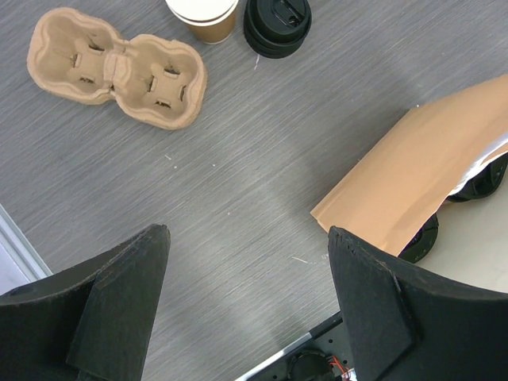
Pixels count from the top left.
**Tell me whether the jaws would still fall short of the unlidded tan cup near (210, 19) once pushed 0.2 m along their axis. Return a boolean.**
true

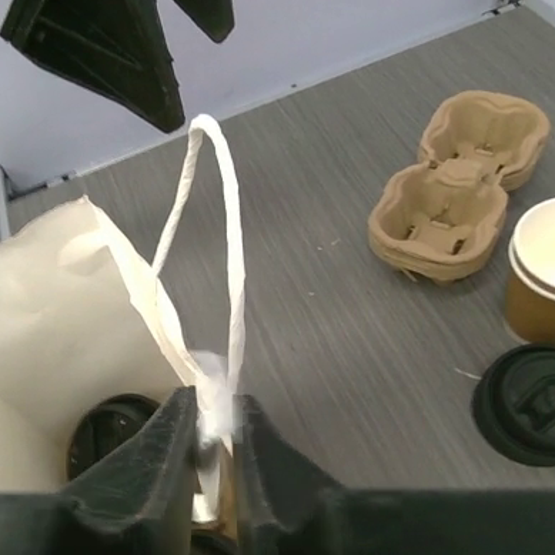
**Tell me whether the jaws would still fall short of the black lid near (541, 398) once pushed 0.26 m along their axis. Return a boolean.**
false

